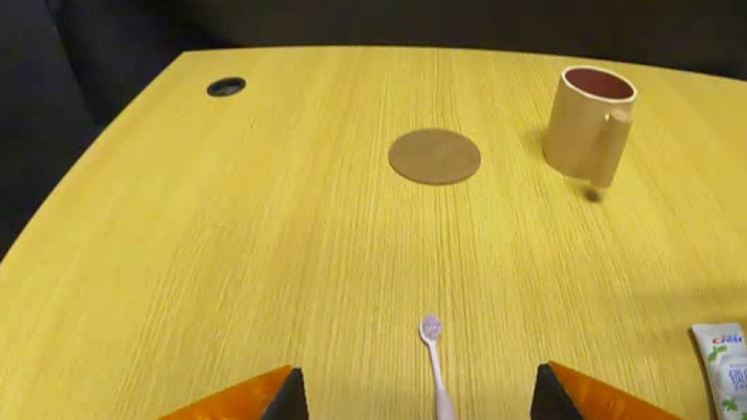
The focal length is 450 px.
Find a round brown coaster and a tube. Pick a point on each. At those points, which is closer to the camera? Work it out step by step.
Round brown coaster: pixel (435, 156), depth ≈ 39.3 cm
Tube: pixel (732, 382), depth ≈ 21.3 cm
Compare the depths: 21.3 < 39.3
Answer: tube
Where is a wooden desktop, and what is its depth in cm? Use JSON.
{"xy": [203, 243], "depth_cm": 30.4}
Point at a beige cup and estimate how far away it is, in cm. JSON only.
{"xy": [590, 124], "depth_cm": 33.5}
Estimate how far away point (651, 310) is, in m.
0.270
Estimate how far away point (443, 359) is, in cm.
24.4
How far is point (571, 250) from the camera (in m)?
0.317
